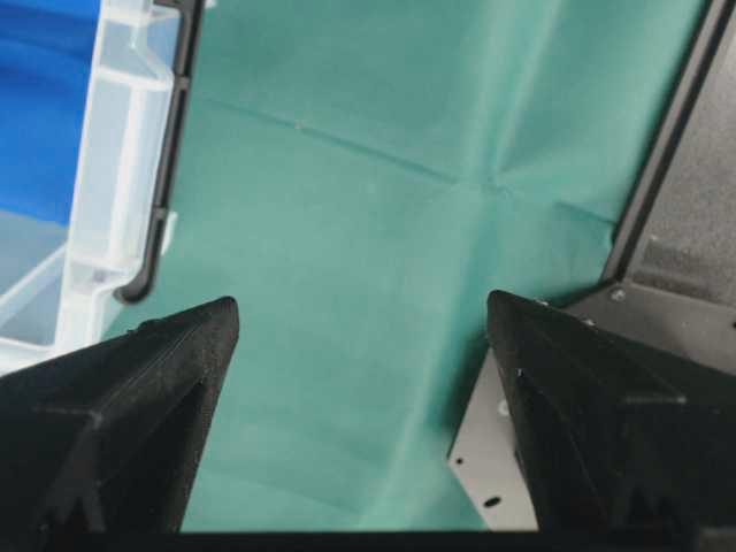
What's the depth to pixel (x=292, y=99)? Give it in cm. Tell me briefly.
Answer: Pixel (x=292, y=99) has a depth from the camera of 41.6 centimeters.
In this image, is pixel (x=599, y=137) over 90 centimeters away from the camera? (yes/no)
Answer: No
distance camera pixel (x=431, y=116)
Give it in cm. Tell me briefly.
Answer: Pixel (x=431, y=116) is at a depth of 41.9 centimeters.
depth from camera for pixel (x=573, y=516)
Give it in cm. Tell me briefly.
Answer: Relative to the camera, pixel (x=573, y=516) sits at a depth of 11.7 centimeters.
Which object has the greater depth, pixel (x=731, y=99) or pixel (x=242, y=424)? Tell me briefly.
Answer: Between pixel (x=242, y=424) and pixel (x=731, y=99), the one that lies farther from the camera is pixel (x=242, y=424).
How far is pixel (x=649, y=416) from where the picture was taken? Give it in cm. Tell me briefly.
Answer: Seen from the camera, pixel (x=649, y=416) lies at a depth of 9.0 centimeters.
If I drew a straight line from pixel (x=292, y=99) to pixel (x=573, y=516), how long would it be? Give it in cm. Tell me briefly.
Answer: The real-world distance between pixel (x=292, y=99) and pixel (x=573, y=516) is approximately 33.8 centimeters.
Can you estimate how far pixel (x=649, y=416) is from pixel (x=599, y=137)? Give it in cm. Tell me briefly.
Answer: The distance of pixel (x=599, y=137) from pixel (x=649, y=416) is about 36.3 centimeters.
